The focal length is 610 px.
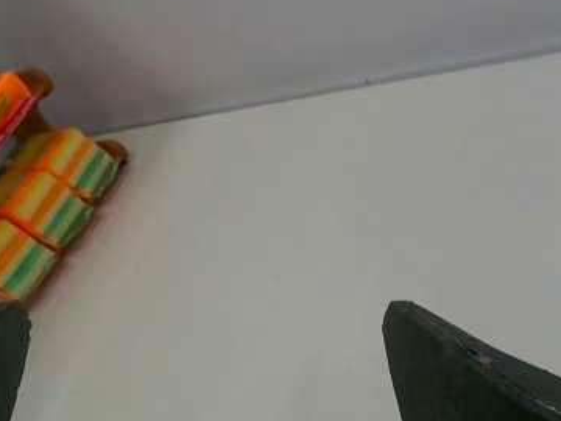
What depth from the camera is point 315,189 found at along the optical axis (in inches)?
25.84

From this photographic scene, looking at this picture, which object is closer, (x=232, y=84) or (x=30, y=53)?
(x=232, y=84)

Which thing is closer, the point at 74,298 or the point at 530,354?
the point at 530,354

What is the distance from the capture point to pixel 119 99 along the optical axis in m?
0.93

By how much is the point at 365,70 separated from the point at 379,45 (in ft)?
0.13

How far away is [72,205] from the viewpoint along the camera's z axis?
0.76 meters

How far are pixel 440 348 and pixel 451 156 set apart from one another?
1.695 feet

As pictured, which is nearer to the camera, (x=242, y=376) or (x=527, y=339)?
(x=527, y=339)

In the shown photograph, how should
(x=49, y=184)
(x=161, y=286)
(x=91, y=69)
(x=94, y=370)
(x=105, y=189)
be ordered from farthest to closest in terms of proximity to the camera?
(x=91, y=69) → (x=105, y=189) → (x=49, y=184) → (x=161, y=286) → (x=94, y=370)

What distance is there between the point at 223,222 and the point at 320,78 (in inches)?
9.61

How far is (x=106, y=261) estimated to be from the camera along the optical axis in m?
0.72

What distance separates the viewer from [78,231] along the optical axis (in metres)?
0.76

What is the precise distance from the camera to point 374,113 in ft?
2.31

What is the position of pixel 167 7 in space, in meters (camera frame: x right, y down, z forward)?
(-0.145, -0.259, 0.775)

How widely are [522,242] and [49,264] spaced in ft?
1.72

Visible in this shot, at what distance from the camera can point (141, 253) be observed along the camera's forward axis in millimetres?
703

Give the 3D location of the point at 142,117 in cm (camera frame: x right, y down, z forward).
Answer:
(-21.8, -14.6, 94.9)

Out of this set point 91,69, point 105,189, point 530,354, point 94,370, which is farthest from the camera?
point 91,69

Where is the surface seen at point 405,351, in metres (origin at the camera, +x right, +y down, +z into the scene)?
(0.027, 0.031, 0.137)

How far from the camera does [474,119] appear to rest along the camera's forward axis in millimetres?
633

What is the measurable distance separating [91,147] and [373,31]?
1.276ft

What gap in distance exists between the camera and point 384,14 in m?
0.70

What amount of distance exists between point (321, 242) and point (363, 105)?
0.676 ft
